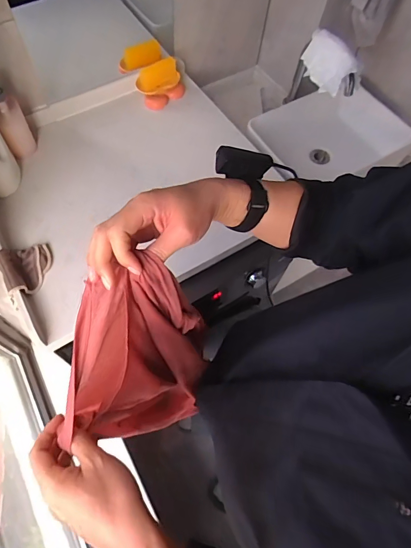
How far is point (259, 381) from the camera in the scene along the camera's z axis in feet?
1.641

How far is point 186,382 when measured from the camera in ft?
2.265

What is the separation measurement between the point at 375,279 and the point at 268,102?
3.649 ft

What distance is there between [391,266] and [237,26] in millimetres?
1016

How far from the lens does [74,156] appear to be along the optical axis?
0.951 meters

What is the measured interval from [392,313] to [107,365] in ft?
1.058

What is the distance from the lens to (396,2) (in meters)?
0.941

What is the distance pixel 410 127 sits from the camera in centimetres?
108.9

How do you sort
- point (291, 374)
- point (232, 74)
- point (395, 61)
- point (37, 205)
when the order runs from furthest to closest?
point (232, 74) > point (395, 61) > point (37, 205) > point (291, 374)

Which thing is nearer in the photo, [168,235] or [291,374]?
[168,235]

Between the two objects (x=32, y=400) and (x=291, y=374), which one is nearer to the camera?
(x=291, y=374)

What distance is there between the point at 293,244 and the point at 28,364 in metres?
0.929

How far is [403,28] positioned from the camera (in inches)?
38.91

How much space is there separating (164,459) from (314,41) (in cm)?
147.0

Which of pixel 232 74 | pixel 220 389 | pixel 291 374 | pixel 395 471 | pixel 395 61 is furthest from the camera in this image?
pixel 232 74

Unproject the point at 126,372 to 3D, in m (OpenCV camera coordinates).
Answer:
(-0.098, 0.117, 0.474)

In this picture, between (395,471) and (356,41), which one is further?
(356,41)

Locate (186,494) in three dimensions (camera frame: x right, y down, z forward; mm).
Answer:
(-80, 793, 1499)

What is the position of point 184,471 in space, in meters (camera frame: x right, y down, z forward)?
(-0.089, 0.725, 1.514)

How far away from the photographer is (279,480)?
40.1 centimetres

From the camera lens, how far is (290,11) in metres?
1.015

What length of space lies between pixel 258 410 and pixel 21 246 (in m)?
0.616

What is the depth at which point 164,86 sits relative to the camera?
1.022 metres
